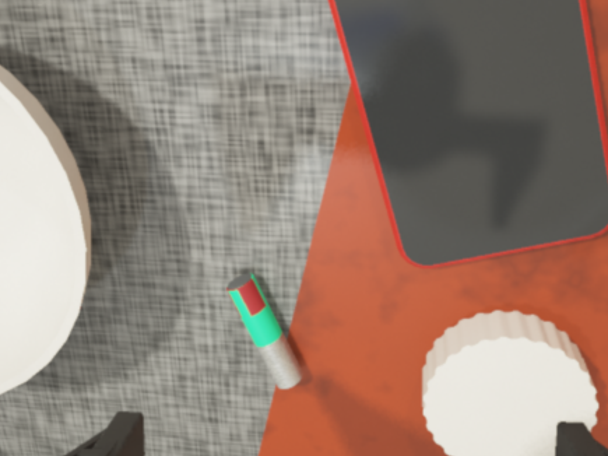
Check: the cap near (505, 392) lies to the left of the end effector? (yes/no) no
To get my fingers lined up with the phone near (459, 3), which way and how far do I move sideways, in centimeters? 3.1 cm to the right
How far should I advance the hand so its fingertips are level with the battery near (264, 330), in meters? 0.071 m
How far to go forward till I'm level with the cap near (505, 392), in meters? 0.061 m
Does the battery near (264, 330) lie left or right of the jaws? left
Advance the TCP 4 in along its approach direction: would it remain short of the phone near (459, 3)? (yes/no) no
